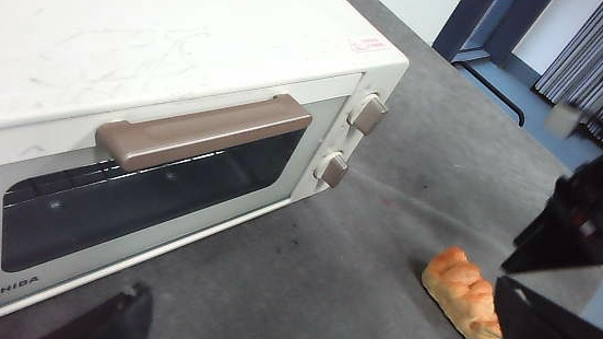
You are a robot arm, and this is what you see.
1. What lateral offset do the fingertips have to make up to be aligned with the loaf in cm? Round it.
right by 14
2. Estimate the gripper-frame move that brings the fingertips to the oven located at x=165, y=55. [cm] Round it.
left by 9, up by 3, forward by 19
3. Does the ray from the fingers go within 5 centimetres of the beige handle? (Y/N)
N
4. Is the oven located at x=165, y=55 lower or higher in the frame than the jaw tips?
higher
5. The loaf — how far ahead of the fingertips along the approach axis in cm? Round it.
33
